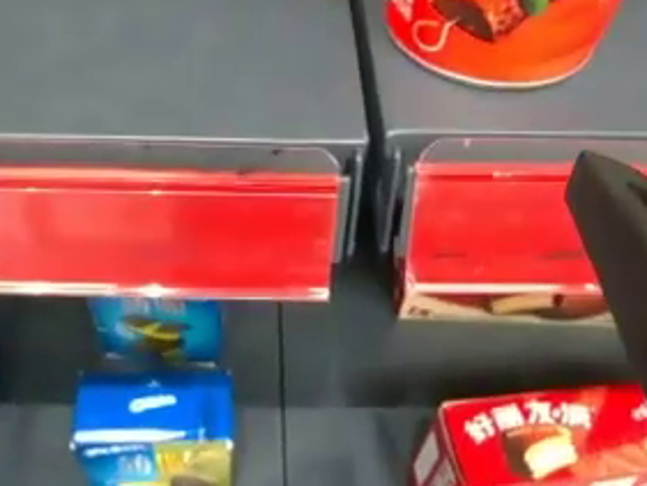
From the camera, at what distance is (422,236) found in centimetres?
21.8

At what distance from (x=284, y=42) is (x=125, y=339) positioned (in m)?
0.375

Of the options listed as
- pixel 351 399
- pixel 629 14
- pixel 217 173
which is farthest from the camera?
pixel 351 399

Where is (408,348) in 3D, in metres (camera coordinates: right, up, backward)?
(0.065, -0.083, -0.611)

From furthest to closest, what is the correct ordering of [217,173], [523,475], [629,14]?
1. [523,475]
2. [629,14]
3. [217,173]

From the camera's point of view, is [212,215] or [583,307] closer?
[212,215]

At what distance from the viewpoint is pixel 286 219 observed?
0.211 meters

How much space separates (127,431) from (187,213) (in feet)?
0.892

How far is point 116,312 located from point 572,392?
30.4 cm

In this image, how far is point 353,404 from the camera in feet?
1.914

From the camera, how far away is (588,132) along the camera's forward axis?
0.220 metres

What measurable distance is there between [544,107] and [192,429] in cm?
30.0

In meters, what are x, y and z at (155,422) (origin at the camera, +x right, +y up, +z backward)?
(-0.100, -0.106, -0.442)

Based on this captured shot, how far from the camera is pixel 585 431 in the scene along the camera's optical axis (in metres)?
0.477

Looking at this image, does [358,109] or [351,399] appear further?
[351,399]

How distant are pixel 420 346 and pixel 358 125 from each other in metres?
0.420

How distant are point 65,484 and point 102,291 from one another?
0.364 meters

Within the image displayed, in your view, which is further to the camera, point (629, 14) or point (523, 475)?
point (523, 475)

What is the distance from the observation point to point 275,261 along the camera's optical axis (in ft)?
0.715

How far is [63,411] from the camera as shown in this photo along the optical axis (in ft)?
1.815

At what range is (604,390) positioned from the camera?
1.607 feet

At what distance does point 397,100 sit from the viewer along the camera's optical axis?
221 millimetres

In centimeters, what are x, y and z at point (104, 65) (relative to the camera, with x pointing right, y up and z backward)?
(-6.7, 5.4, -21.9)
